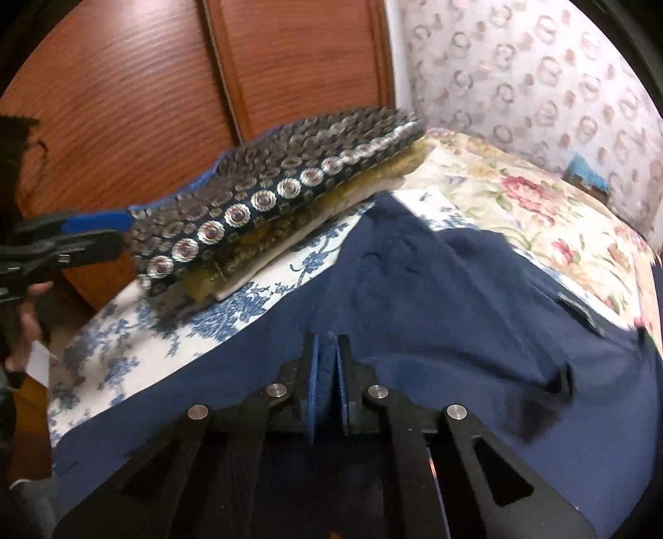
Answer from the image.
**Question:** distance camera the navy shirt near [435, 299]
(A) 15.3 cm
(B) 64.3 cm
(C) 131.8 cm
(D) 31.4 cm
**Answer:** (A)

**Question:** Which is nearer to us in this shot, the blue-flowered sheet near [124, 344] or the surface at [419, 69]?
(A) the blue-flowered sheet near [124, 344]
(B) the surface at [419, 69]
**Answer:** (A)

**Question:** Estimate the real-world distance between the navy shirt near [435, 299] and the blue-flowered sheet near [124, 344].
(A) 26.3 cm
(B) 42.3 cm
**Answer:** (A)

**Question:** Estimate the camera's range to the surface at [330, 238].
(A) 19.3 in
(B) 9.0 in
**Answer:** (B)

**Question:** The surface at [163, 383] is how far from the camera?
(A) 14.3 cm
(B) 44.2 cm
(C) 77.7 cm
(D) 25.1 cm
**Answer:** (A)

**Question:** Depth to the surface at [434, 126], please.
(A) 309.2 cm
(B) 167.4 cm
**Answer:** (B)

